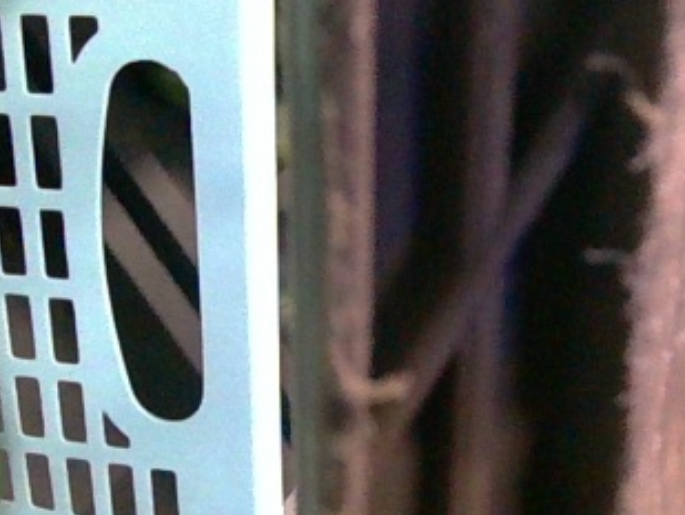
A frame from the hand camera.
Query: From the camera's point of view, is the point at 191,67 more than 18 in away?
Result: no
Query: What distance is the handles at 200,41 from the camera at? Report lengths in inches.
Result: The depth is 9.4 in.
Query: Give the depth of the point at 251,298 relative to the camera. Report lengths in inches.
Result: The point at 251,298 sits about 9.6 in away.
